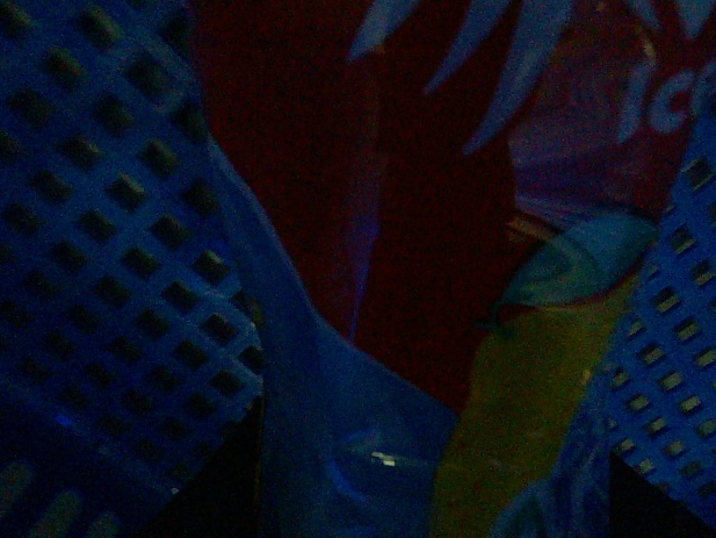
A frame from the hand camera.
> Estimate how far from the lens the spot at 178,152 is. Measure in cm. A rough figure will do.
12
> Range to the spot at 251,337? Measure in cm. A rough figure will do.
14
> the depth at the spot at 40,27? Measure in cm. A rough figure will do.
11
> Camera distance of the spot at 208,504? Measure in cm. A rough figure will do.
6
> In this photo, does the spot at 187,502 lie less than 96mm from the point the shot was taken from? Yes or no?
Yes.
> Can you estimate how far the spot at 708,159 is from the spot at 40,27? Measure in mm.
178
